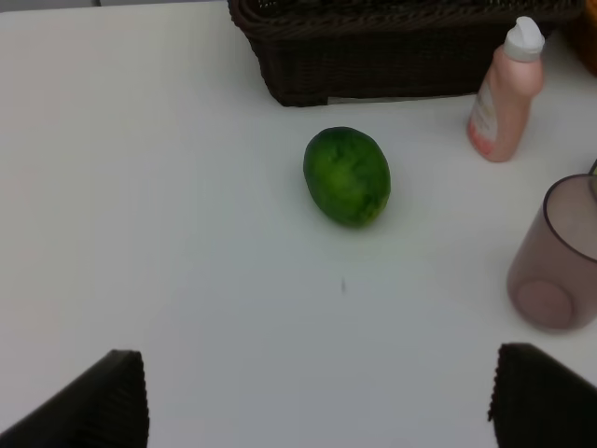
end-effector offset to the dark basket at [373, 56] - 5.9 cm right / 2.0 cm up / 40.0 cm forward
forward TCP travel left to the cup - 19.8 cm
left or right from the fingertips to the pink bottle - Right
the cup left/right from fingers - 14.9 cm right
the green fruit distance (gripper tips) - 30.5 cm
